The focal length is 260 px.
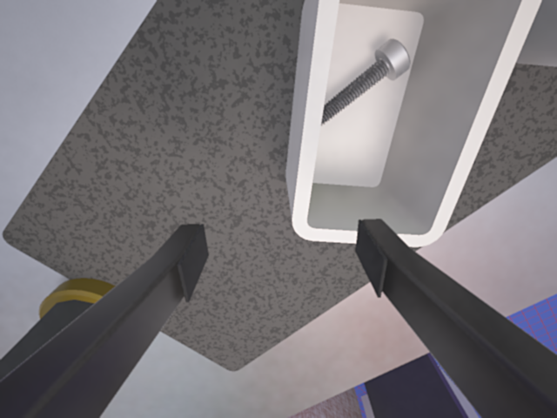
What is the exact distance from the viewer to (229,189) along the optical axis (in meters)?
0.221

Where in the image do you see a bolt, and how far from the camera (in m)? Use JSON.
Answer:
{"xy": [386, 64], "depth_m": 0.164}

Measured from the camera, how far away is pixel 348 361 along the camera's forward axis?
327mm

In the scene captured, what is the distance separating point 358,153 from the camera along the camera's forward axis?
0.206 metres

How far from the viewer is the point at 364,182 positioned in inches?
8.55

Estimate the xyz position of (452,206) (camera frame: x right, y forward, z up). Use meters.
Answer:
(0.096, 0.141, 0.001)

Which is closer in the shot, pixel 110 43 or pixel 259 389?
pixel 110 43

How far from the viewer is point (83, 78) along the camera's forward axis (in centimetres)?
18.3

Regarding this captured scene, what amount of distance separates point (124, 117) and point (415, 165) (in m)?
0.211

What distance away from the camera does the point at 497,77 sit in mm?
114

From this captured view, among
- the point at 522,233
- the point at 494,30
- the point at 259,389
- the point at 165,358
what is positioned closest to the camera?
the point at 494,30

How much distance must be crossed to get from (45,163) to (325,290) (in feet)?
0.910

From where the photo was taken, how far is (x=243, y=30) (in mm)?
172

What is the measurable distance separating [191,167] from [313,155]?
4.86 inches

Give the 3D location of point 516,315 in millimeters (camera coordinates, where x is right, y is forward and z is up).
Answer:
(1137, 1224, -509)

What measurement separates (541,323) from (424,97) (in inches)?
68.25

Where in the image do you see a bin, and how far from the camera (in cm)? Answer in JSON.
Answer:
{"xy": [400, 122], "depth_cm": 19.0}

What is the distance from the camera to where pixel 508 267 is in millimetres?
265

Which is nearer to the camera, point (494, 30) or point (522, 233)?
point (494, 30)
